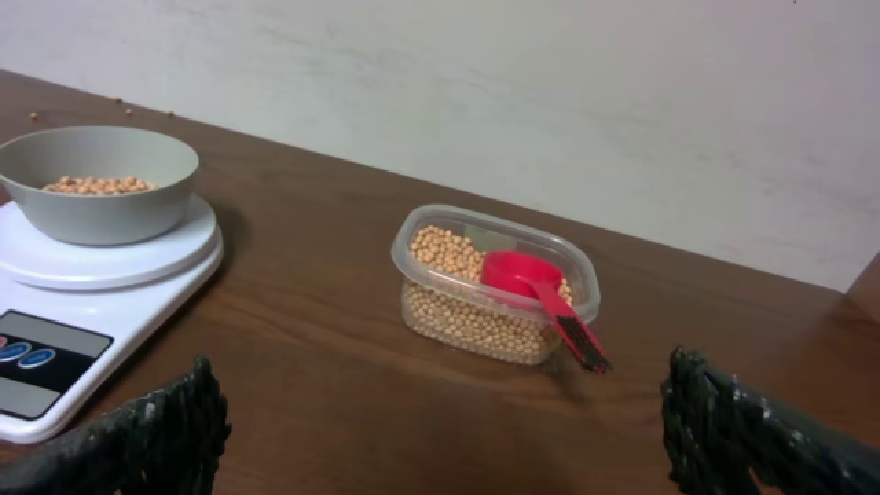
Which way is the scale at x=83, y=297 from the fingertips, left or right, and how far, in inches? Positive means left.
9.0
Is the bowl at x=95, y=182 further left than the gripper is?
yes
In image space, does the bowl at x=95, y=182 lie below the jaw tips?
no
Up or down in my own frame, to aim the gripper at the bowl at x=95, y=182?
down
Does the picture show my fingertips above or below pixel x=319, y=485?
above
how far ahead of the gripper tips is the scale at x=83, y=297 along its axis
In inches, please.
6.8
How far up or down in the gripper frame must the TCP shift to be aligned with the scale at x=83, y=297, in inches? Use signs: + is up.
-3.1
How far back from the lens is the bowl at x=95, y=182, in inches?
13.4
